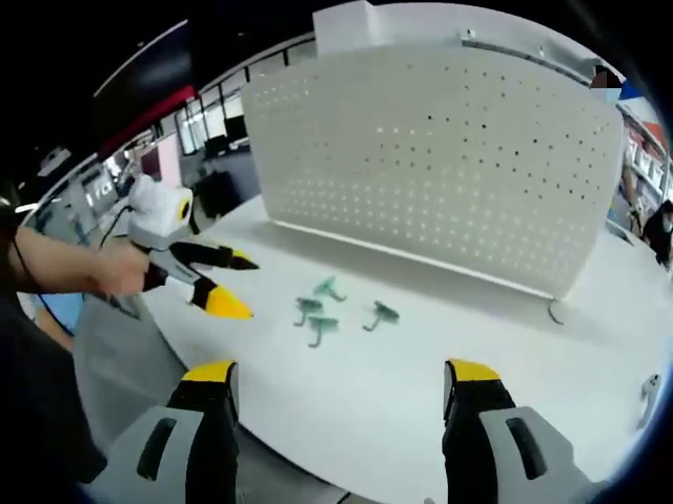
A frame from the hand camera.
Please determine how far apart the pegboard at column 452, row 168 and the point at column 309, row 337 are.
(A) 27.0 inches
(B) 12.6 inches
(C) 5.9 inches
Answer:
B
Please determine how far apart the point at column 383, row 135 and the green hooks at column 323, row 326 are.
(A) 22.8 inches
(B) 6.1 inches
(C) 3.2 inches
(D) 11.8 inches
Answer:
D
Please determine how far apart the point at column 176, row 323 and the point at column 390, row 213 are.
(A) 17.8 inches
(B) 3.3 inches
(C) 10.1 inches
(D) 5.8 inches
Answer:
A
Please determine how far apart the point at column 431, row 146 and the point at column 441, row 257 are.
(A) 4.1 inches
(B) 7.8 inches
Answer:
B
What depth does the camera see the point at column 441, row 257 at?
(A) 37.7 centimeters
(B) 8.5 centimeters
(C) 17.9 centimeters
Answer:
A
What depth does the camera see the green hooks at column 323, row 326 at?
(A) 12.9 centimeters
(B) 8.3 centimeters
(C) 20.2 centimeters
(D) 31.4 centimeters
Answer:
D
